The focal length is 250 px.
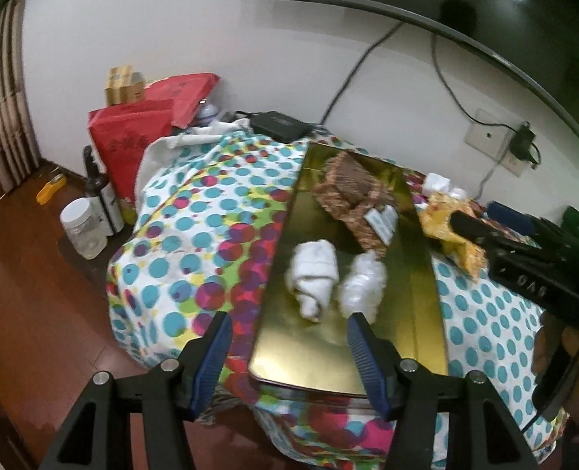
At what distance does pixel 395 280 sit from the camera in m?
0.264

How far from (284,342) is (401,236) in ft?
0.685

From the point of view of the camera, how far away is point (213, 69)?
508mm

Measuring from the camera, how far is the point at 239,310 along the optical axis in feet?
0.717

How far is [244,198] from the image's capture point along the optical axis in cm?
33.1

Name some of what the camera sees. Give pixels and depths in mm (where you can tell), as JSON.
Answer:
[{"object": "white-lidded jar", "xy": [83, 229], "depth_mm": 346}, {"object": "gold tray", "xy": [421, 305], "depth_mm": 220}, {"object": "wall socket", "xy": [491, 139]}, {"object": "brown snack bag", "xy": [353, 197], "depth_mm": 257}, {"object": "black box", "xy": [278, 124], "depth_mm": 480}, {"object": "yellow snack bag", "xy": [436, 221], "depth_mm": 306}]

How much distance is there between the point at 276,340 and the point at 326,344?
45 millimetres

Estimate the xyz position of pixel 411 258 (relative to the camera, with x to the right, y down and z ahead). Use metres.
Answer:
(0.145, 0.026, 0.268)

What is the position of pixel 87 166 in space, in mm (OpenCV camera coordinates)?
(-356, -128, 319)

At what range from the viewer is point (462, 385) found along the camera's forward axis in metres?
0.059

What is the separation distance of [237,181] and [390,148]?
1.150 feet

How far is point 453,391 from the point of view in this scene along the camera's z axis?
2.26 inches

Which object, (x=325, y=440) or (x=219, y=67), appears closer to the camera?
(x=325, y=440)

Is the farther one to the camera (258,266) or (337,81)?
(337,81)

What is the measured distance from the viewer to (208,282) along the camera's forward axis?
0.233 m

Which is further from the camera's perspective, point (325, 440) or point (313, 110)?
point (313, 110)

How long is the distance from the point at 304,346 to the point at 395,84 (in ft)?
1.626

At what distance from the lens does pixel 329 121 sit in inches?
20.24
